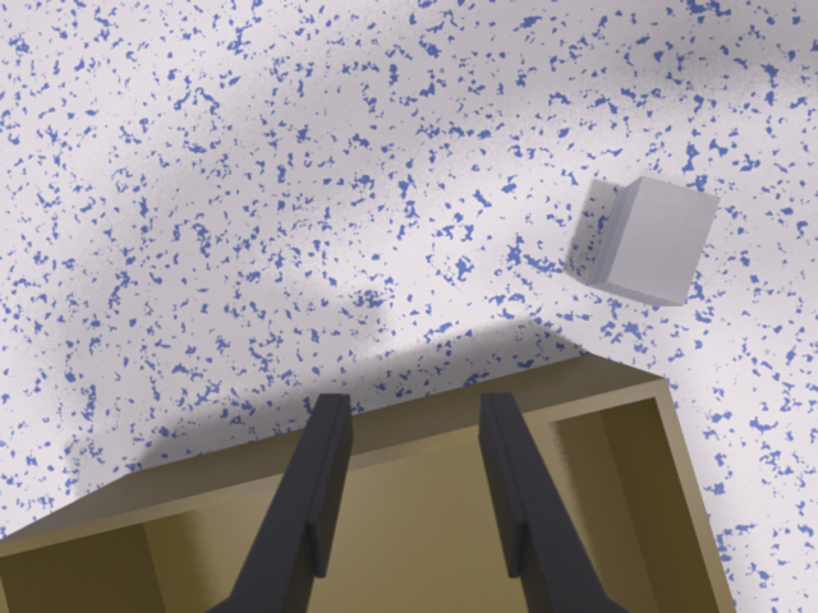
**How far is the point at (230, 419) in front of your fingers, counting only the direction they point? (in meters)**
0.093 m ahead.

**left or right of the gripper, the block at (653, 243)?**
It's right for the block at (653, 243).

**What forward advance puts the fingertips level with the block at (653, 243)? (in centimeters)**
Roughly 8.3 cm ahead of the tips.

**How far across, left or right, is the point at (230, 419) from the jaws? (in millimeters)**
Maybe 96 mm to the left.

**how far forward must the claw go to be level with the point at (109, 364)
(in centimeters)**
Something like 10.9 cm.

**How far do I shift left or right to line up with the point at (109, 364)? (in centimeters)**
Roughly 16.5 cm to the left for the point at (109, 364).

